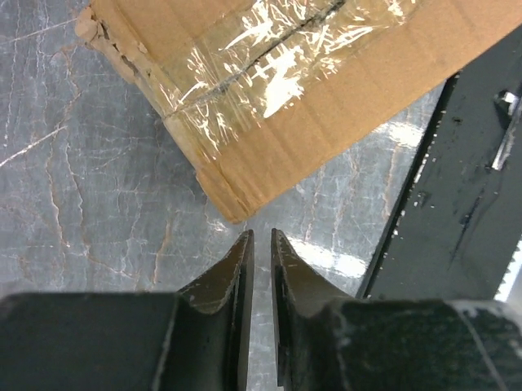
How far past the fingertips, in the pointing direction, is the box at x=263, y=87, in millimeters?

approx. 45 millimeters

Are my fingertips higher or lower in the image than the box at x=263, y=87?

lower

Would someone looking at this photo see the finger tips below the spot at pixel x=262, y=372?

no

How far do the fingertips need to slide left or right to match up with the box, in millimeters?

right 1 millimeter

